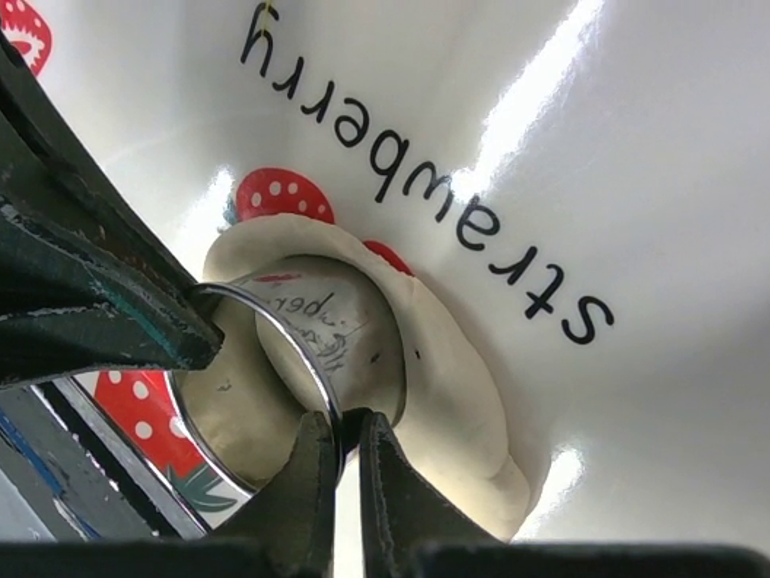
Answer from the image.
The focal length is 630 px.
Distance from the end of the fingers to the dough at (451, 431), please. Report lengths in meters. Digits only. 0.023
